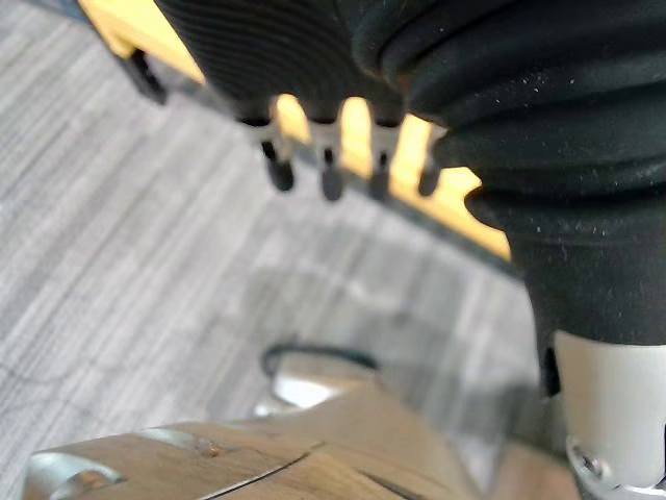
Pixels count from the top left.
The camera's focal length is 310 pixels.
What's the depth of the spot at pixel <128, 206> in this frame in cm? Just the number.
50.9
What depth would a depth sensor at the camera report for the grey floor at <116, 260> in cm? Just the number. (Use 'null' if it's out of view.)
49.0
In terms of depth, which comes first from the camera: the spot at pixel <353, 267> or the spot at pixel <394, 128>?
spot at pixel <394, 128>
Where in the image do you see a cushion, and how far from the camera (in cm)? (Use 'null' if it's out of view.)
null
